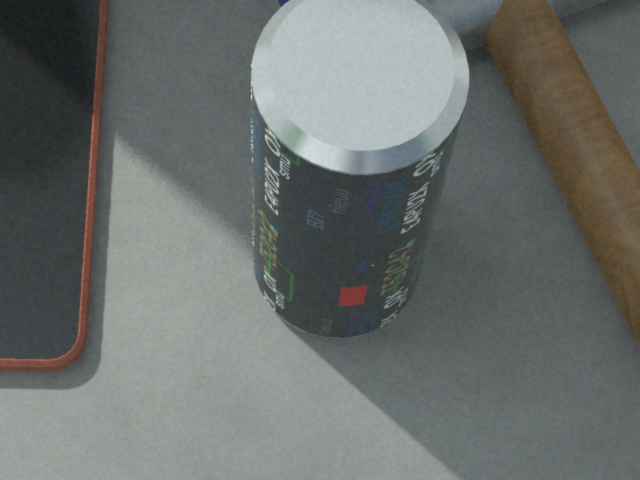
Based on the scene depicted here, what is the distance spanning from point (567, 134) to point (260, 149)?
0.448 ft

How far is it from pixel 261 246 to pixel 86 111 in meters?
0.09

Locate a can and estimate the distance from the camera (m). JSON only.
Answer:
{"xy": [350, 156], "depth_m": 0.376}

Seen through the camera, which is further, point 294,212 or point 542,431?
point 542,431

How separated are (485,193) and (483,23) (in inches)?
2.17

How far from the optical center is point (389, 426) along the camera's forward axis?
0.49m

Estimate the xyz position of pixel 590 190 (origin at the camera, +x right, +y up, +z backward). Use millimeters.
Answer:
(84, 15, -495)

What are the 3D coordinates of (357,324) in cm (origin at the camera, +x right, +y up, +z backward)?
(1.1, -2.6, -48.4)

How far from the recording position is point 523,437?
0.49 m

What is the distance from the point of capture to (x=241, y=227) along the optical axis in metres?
0.51

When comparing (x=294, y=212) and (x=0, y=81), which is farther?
(x=0, y=81)

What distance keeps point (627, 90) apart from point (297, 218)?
0.551 feet

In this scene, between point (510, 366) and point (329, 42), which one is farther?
point (510, 366)

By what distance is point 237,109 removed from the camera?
527 mm

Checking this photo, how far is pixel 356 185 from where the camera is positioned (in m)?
0.39

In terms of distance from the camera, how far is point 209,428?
0.49 metres

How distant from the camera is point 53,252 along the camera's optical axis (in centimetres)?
49.8

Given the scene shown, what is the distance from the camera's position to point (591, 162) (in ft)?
1.63
